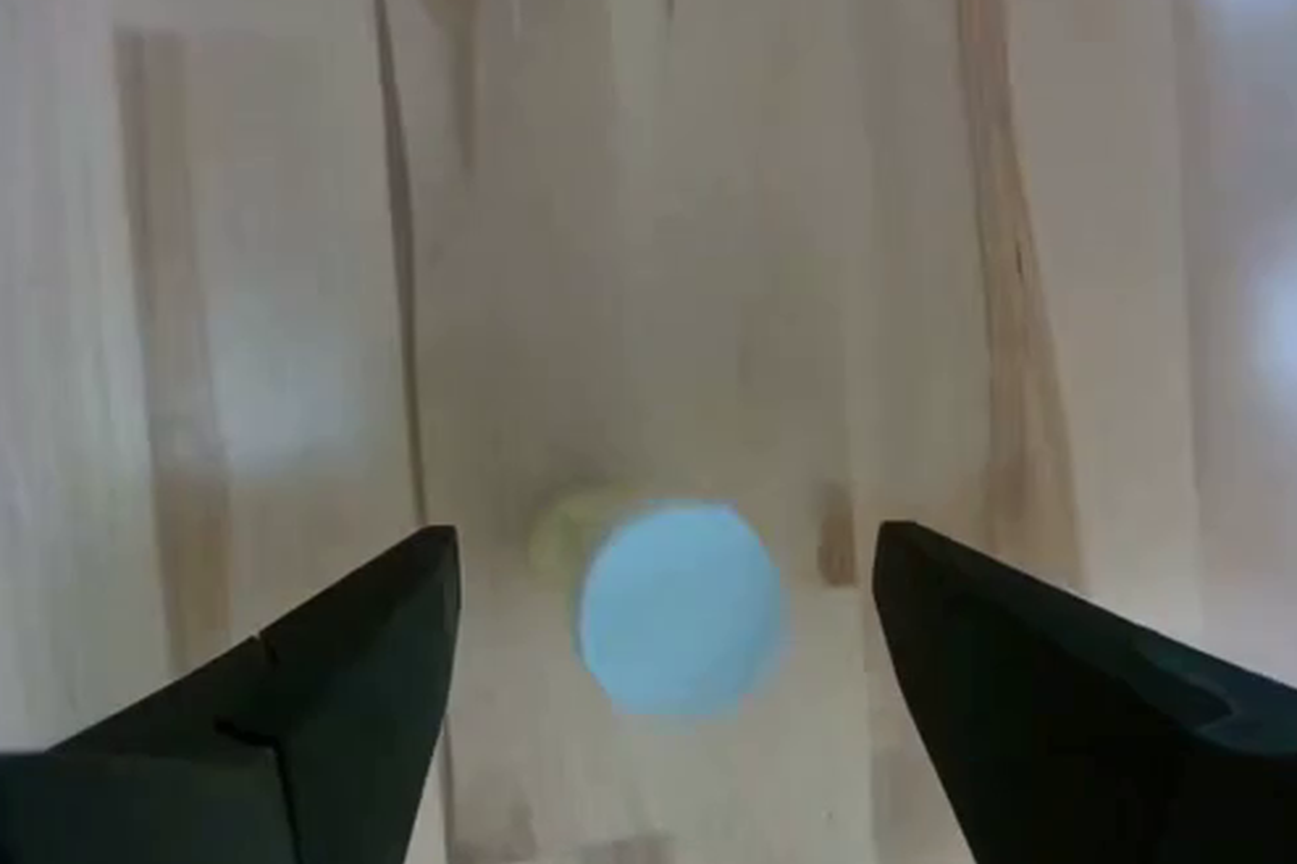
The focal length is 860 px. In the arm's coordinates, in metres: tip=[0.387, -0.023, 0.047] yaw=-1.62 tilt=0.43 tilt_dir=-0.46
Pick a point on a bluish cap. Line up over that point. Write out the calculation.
Bluish cap: at (678, 605)
Where the gripper would land: (688, 572)
Gap right in the picture ~ -0.002 m
Gap up in the picture ~ -0.003 m
Picture right, in the arm's axes = (cos(yaw), sin(yaw)) = (cos(-1.62), sin(-1.62)) = (-0.049, -0.999)
Picture up, in the arm's axes = (-sin(yaw), cos(yaw)) = (0.999, -0.049)
Move = gap right * picture right + gap up * picture up = -0.002 * (-0.049, -0.999) + (-0.003) * (0.999, -0.049) = (-0.003, 0.002) m
Goal = tip + move = (0.387, -0.023) + (-0.003, 0.002) = (0.384, -0.021) m
Distance to move = sqrt((-0.003)**2 + 0.002**2) = 0.004 m
Lined up before the move (within 0.02 m)? 0.004 < 0.02, so yes
